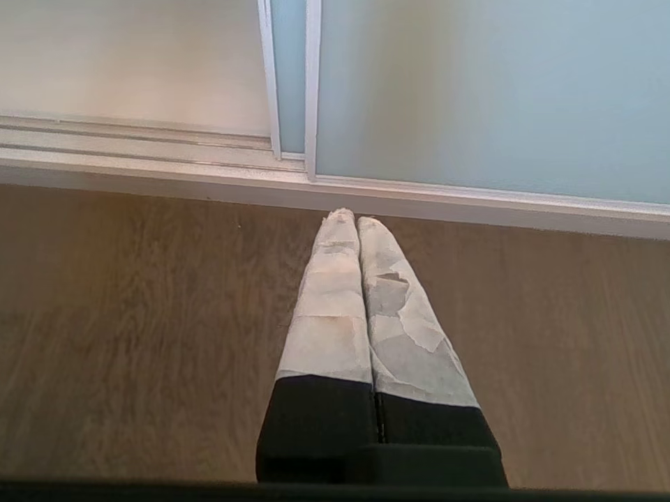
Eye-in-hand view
The surface at <571, 258> and the surface at <601, 329> are 0.134 m apart.
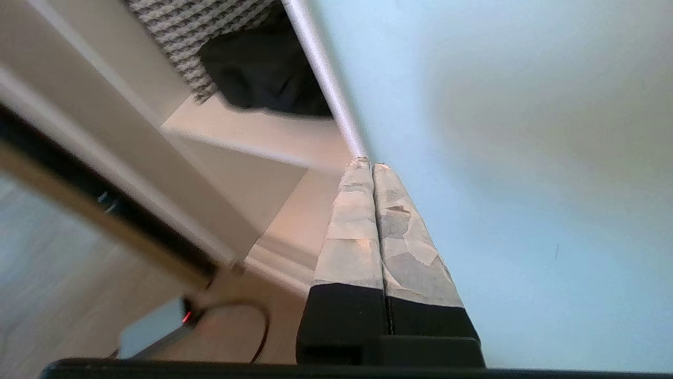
The surface at <231, 47> and the surface at <274, 29> are 0.087 m apart.
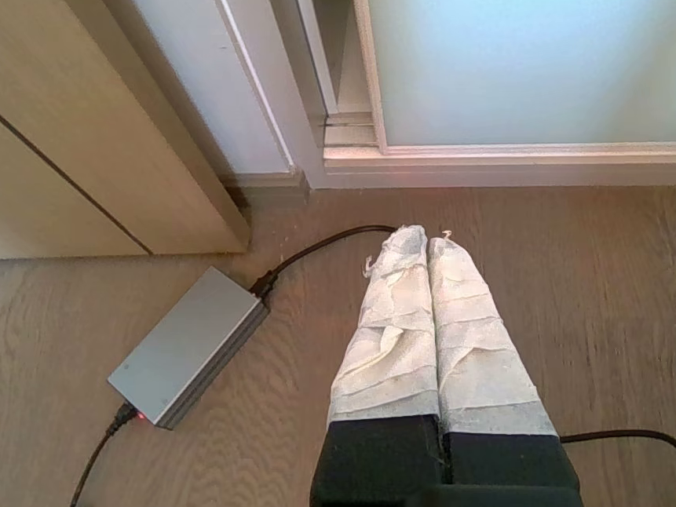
The surface at <89, 316> and the surface at <663, 96> are 0.880 m apart.
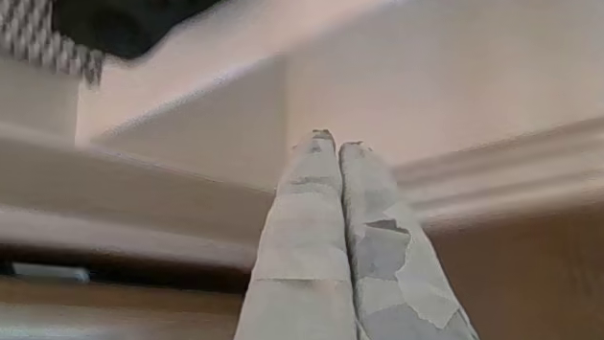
The surface at <476, 36> and the surface at <549, 131> are 0.210 m apart.
